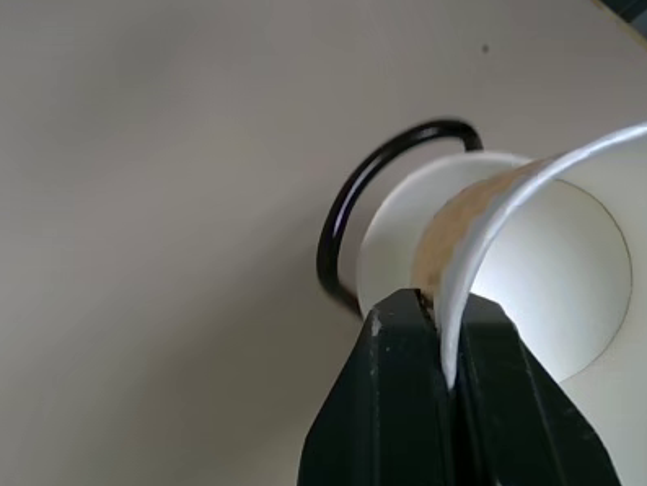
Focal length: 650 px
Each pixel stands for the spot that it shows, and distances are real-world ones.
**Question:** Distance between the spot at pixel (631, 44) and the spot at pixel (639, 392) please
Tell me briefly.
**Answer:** They're about 225 mm apart.

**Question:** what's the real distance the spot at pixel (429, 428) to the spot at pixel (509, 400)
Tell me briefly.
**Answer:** Just about 9 mm.

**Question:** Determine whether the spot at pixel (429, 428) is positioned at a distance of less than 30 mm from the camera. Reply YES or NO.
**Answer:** NO.

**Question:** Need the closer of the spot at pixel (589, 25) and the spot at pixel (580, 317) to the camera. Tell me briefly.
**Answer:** The spot at pixel (580, 317), it seems.

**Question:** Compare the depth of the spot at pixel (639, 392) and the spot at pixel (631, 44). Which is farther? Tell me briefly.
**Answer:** The more distant is the spot at pixel (631, 44).

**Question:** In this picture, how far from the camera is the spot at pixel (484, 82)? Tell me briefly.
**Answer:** I'd say 324 mm.

